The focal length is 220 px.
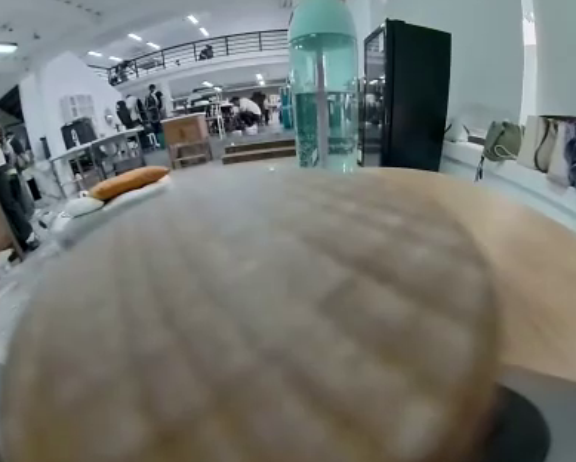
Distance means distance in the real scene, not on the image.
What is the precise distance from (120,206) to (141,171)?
1.073 feet

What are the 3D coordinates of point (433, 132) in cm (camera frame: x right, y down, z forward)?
(83.7, -59.0, 109.6)

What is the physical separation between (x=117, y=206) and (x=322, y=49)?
1416 millimetres

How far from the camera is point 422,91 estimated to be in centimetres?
98.6

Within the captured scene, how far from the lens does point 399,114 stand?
1.060m

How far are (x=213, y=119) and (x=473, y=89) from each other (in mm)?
5171

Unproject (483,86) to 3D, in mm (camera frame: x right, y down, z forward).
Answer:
(1294, -1008, 1038)

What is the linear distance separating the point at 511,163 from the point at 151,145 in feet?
18.537

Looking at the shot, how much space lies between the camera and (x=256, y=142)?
344.5 centimetres

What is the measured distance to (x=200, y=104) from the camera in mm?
4641

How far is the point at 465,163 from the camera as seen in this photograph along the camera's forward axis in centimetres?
114.9

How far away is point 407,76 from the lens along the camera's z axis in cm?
95.4

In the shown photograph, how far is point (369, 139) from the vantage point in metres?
1.362

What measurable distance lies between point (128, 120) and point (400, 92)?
512.7cm

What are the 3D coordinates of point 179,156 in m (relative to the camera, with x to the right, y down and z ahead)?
(-1.828, -1.261, 3.528)

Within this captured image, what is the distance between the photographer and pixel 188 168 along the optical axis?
3381mm

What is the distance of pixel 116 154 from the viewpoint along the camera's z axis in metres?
3.422
